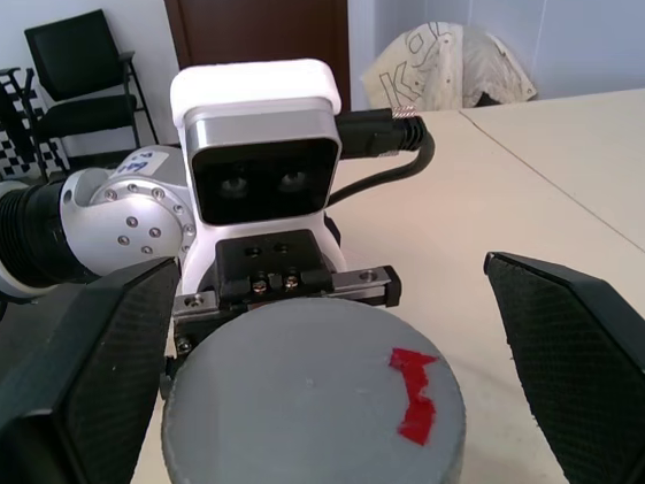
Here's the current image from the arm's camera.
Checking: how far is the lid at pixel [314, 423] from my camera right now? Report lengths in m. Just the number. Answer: 0.071
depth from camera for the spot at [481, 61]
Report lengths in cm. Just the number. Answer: 120.3
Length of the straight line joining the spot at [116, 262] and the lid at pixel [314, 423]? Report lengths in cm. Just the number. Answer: 19.8
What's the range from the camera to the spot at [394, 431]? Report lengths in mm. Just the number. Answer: 69
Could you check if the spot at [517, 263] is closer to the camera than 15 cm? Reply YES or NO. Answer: YES
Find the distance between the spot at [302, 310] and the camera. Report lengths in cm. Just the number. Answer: 9.2
